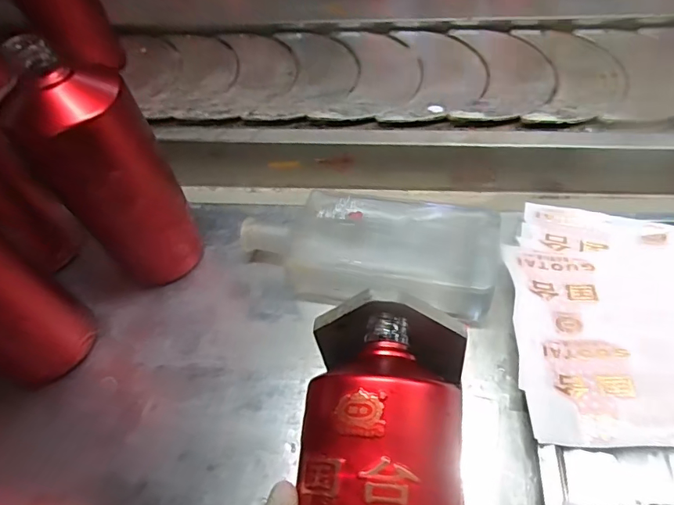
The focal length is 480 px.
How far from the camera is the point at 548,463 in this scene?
0.308 metres

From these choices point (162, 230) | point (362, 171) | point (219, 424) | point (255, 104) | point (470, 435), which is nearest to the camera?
point (470, 435)

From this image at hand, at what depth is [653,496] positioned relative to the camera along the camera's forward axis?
30.4cm

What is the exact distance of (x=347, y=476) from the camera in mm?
214

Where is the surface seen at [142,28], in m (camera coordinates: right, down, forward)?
(-0.279, -0.323, 0.713)

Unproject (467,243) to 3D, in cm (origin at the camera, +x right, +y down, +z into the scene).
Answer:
(11.2, -0.8, 40.2)

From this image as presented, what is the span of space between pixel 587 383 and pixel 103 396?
379 mm

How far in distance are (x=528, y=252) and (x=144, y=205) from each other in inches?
12.97

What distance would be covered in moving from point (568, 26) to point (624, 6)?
83 mm

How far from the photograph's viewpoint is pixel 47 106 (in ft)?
1.199

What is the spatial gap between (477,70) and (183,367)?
0.466 meters

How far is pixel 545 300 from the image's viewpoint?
381 mm

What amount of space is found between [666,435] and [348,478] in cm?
25.1

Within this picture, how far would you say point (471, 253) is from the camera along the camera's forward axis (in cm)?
40.1

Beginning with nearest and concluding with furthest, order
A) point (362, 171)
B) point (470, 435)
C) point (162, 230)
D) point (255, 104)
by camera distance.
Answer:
1. point (470, 435)
2. point (162, 230)
3. point (362, 171)
4. point (255, 104)

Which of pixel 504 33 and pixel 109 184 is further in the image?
pixel 504 33

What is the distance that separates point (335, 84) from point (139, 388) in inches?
15.98

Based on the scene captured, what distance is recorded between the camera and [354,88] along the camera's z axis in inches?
23.06

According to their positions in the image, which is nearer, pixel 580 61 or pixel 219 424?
pixel 219 424

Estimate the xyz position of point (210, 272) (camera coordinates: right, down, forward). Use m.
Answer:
(-0.121, 0.019, 0.475)

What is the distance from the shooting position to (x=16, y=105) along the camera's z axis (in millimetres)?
373

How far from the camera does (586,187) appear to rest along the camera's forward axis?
49.8 cm

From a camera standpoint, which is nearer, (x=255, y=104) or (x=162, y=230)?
(x=162, y=230)
